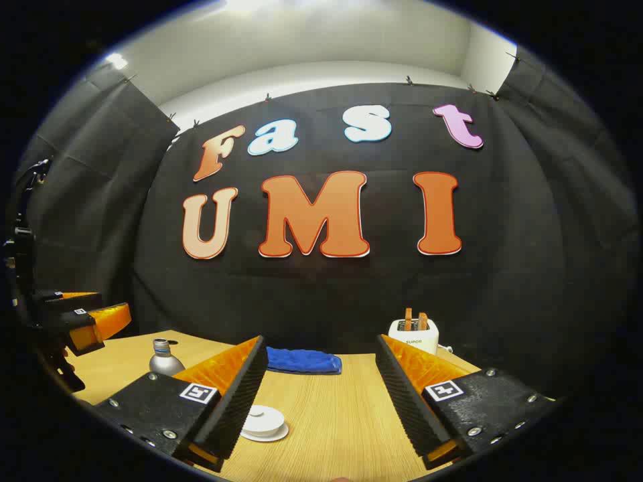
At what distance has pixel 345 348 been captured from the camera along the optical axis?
0.613 m

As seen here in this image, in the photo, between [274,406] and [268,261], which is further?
[268,261]

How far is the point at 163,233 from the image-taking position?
0.783m

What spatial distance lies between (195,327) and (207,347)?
12.5 cm

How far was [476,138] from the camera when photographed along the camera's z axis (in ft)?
1.972

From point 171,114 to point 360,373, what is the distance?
237.0 centimetres

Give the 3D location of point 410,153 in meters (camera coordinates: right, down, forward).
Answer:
(0.310, -0.347, 0.648)

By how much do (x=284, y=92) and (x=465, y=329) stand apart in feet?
5.134

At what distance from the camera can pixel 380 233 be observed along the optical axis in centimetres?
61.8

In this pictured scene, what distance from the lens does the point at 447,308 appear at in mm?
548

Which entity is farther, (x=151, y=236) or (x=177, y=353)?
(x=151, y=236)

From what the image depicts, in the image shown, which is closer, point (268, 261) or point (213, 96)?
point (268, 261)

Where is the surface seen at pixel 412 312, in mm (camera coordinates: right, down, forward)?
(280, 247, 578)

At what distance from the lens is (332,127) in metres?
0.762

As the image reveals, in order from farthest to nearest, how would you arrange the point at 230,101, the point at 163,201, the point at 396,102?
the point at 230,101, the point at 163,201, the point at 396,102

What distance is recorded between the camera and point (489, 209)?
542 millimetres

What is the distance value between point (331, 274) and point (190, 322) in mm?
599

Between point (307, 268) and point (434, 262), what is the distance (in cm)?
38.7

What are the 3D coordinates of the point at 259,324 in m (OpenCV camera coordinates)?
(-0.210, 0.320, 0.657)

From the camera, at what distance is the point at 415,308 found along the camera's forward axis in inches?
22.71

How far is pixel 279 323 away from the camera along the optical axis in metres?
0.648

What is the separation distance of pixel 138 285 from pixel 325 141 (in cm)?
112.9

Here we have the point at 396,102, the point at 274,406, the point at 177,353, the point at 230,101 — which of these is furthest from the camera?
the point at 230,101
